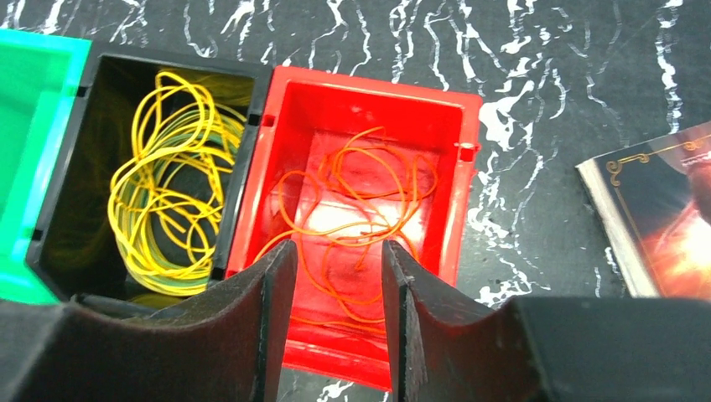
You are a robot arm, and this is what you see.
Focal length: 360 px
Determine whether the red bin at (457, 167) is positioned at a distance of less than 9 cm from the camera.
a. Yes b. No
b
Between the red bin at (457, 167) and the black bin at (75, 167), how far is it?
a. 45 cm b. 32 cm c. 64 cm d. 23 cm
d
Can you see whether the spot at (505, 132) or the black bin at (75, 167) is farther from the camera?
a. the black bin at (75, 167) b. the spot at (505, 132)
b
Can you tell how far the spot at (111, 189) is from the camera?
a. 24 cm b. 12 cm c. 51 cm d. 106 cm
a
how far away is the spot at (308, 307) from the spot at (505, 132)
a. 20 cm b. 10 cm
a
So which is further, the spot at (466, 260) or the spot at (243, 246)?
a. the spot at (243, 246) b. the spot at (466, 260)
b
